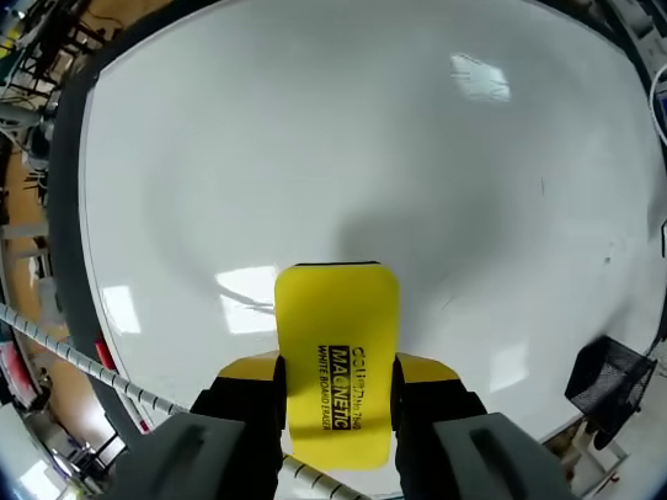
Between pixel (x=243, y=58) and the yellow block eraser located at (x=335, y=350), the more distant from the lens is pixel (x=243, y=58).
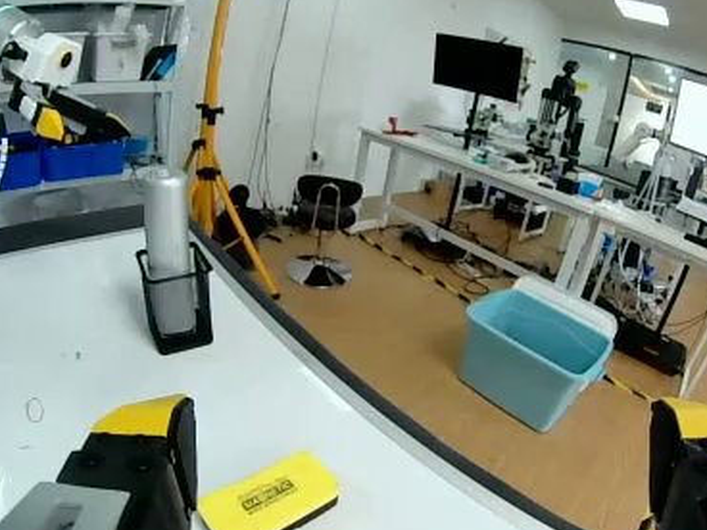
Between the eraser located at (x=266, y=502) and the probe located at (x=168, y=244), the more distant from the lens is the probe.
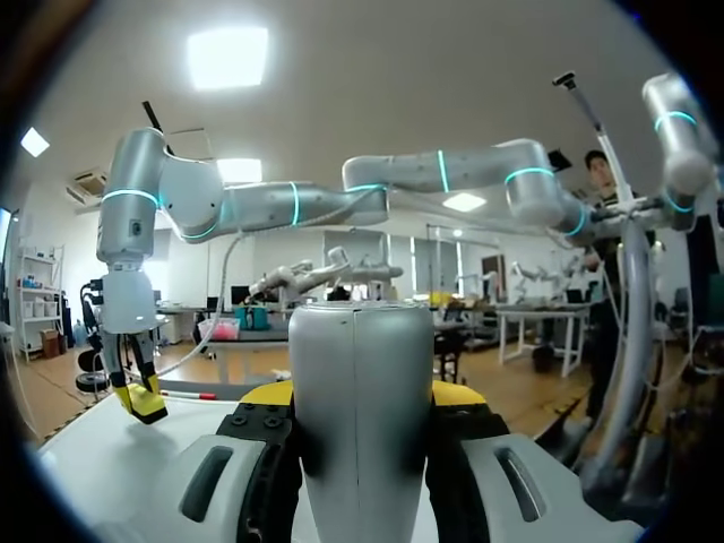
Between pixel (x=447, y=298) and the probe located at (x=359, y=408), the more distant from the lens is pixel (x=447, y=298).
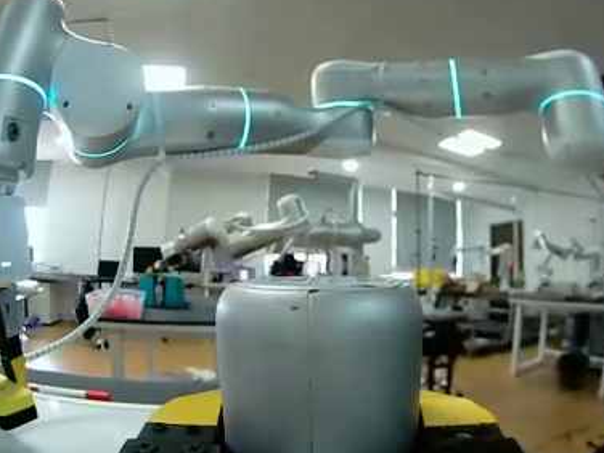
Between pixel (x=540, y=359) and pixel (x=476, y=163), the more distant from the lens is pixel (x=476, y=163).
